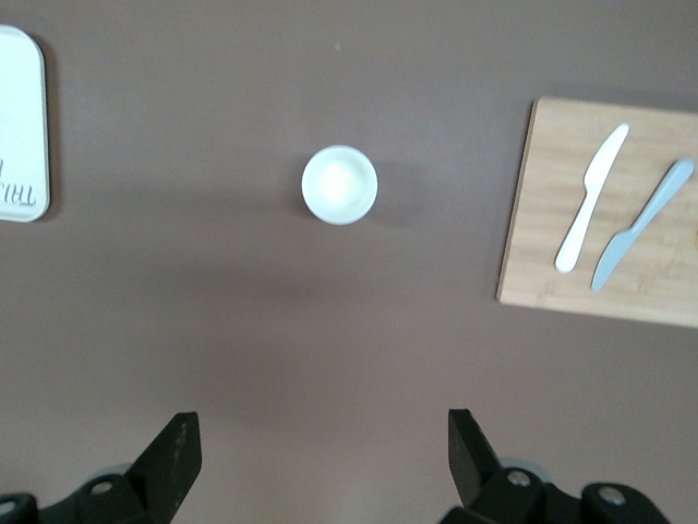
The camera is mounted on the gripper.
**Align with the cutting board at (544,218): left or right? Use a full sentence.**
Relative to my fingers, the cutting board at (544,218) is on my right.

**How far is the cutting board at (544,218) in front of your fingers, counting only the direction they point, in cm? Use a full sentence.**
The remaining forward travel before the fingers are even with the cutting board at (544,218) is 33 cm.

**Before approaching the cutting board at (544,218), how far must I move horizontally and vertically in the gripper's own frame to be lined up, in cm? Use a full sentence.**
The in-plane displacement from the gripper axis to the cutting board at (544,218) amounts to 24 cm right and 7 cm up.

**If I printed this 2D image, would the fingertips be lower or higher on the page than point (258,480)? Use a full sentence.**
In the 2D image, the fingertips appear higher than point (258,480).

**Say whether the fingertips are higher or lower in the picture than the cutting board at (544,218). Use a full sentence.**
In the picture, the fingertips appear lower than the cutting board at (544,218).

